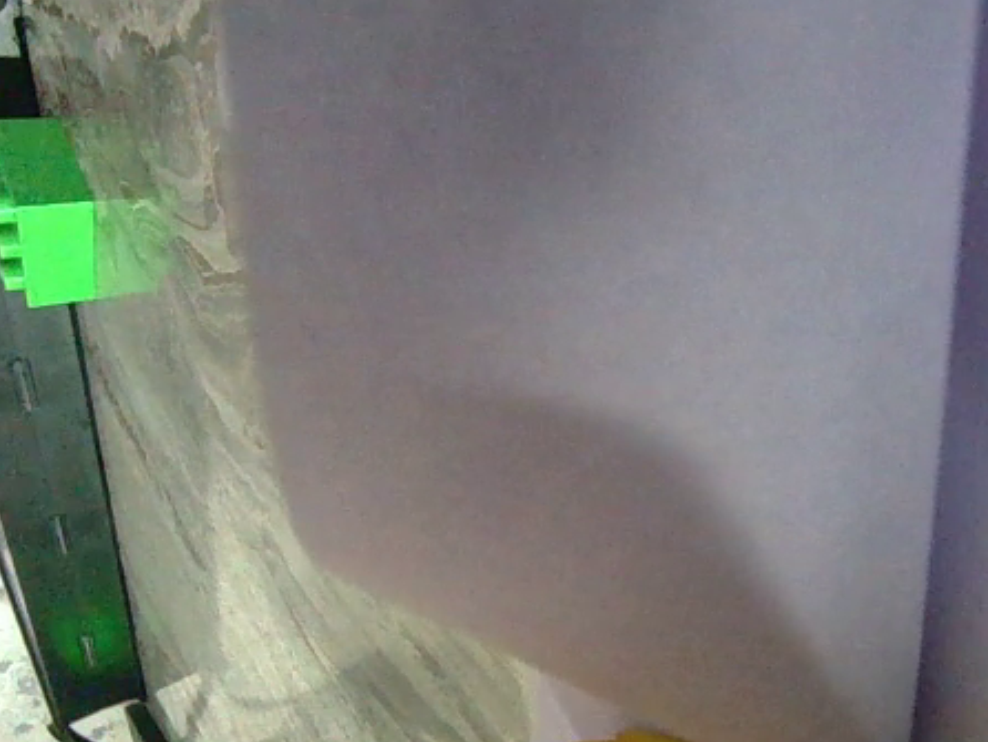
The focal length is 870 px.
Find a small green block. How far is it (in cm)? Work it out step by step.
Position in the image: (34, 191)
Endpoints: (17, 120), (61, 303)
Span in the image = sqrt((61 - 17)**2 + (303 - 120)**2) = 188 px
Actual span ~ 5.5 cm
Depth = focal length * actual span / span in the image = 870 * 5.5 / 188 = 25.5 cm
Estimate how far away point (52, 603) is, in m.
0.393
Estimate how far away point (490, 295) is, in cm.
9.3
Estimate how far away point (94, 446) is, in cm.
35.4
